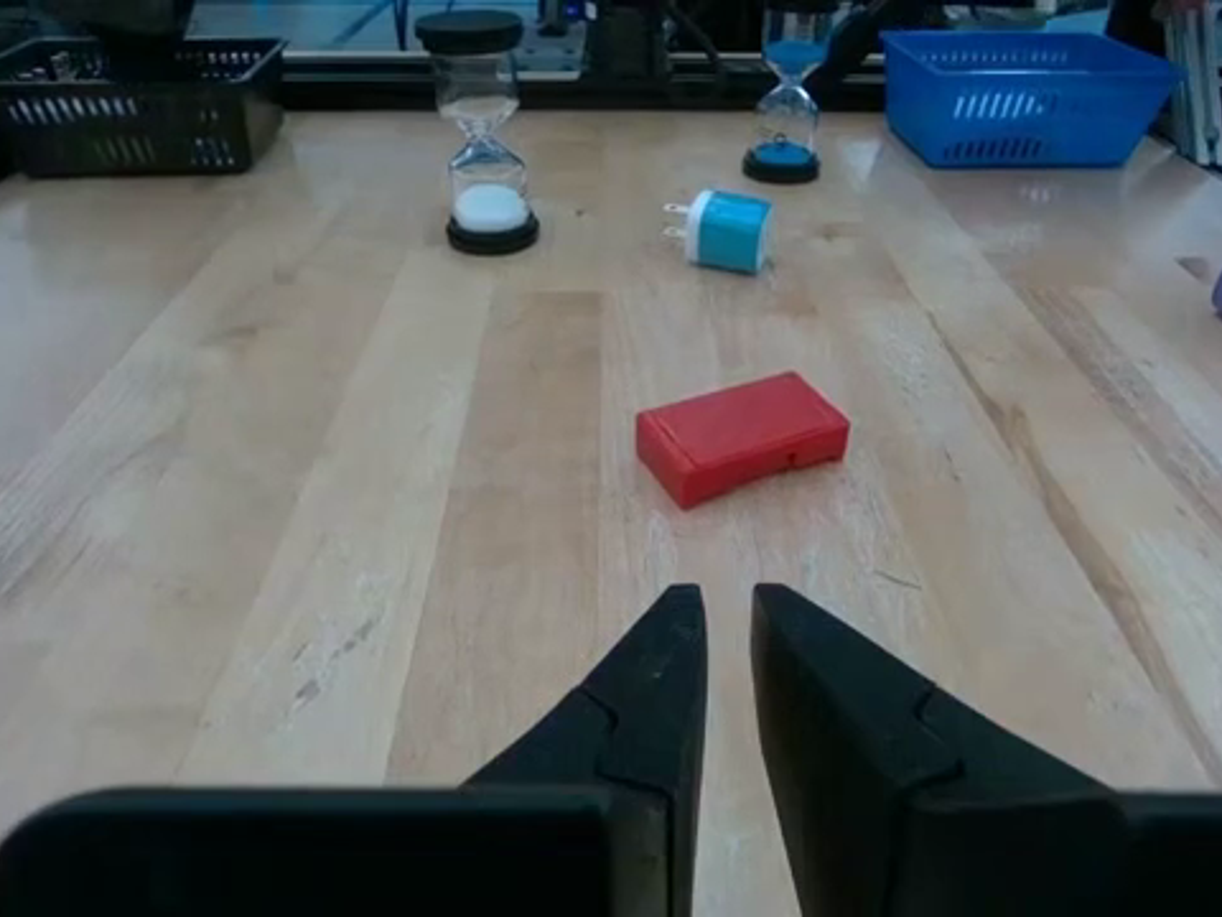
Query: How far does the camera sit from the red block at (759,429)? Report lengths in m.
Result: 0.261 m
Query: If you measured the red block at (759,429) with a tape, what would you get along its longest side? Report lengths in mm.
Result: 64 mm
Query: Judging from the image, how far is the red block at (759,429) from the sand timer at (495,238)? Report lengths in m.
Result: 0.197 m
